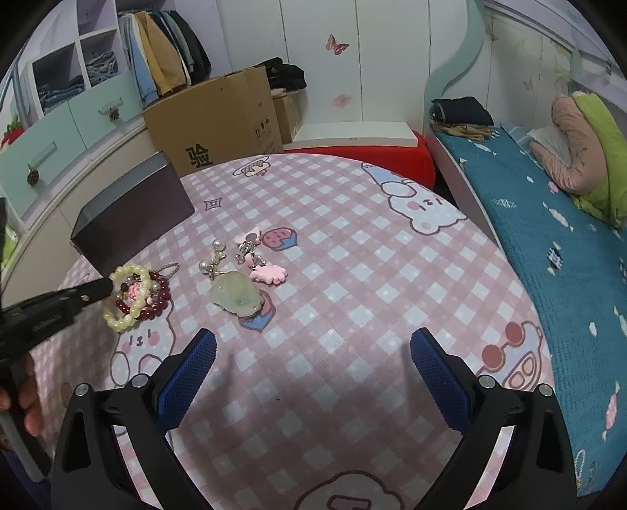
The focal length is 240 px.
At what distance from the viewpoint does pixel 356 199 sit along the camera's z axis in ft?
0.720

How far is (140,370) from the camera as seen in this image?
0.133 metres

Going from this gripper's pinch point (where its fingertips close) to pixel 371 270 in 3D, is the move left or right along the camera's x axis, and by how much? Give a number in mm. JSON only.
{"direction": "right", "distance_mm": 39}

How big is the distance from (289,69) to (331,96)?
34.8 cm

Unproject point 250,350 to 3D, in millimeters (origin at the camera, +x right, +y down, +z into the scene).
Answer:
(-39, 54, 139)

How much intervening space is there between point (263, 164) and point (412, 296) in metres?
0.251

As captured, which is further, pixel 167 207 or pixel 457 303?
pixel 167 207

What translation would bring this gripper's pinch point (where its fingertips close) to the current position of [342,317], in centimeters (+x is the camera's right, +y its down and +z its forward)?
(1.6, -0.3, 1.7)

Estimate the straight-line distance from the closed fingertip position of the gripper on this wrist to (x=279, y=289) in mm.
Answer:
48

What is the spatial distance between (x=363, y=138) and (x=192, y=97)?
0.804 metres

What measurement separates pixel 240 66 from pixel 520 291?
1.576 meters

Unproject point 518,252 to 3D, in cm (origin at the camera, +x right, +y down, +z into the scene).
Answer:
(54.8, -2.8, 48.1)

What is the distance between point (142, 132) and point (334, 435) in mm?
1114

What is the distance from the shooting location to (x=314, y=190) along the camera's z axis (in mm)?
239

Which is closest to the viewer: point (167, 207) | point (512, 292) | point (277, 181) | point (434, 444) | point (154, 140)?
point (434, 444)

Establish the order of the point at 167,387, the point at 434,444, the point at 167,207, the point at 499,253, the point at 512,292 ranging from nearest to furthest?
1. the point at 167,387
2. the point at 434,444
3. the point at 512,292
4. the point at 499,253
5. the point at 167,207

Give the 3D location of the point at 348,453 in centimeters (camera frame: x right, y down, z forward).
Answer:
(1.7, 9.6, 9.4)

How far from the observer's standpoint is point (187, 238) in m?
0.221

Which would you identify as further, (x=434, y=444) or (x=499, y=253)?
(x=499, y=253)

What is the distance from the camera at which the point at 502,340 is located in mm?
114

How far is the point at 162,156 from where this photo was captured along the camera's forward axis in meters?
0.225

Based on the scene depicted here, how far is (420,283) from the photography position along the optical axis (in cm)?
15.3

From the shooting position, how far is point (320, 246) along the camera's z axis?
0.187 m

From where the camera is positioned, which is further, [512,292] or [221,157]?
[221,157]

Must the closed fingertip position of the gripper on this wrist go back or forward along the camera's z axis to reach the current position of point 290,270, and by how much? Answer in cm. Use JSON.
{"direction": "forward", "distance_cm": 4.7}

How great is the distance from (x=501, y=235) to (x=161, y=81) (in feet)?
4.602

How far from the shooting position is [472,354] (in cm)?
11.5
